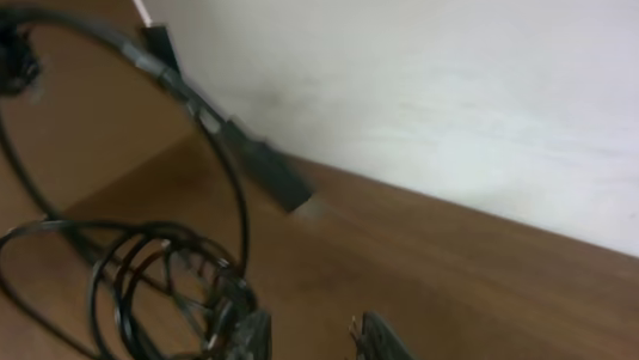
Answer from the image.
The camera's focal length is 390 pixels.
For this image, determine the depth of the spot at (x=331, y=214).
625 millimetres
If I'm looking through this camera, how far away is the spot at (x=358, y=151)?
660 millimetres
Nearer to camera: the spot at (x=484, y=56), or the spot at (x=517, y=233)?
The spot at (x=484, y=56)
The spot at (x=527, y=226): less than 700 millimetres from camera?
Yes
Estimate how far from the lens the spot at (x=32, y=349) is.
543 millimetres
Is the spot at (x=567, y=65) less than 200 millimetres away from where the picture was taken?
No
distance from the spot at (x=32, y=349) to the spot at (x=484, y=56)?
707 millimetres
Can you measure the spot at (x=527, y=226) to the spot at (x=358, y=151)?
280 millimetres
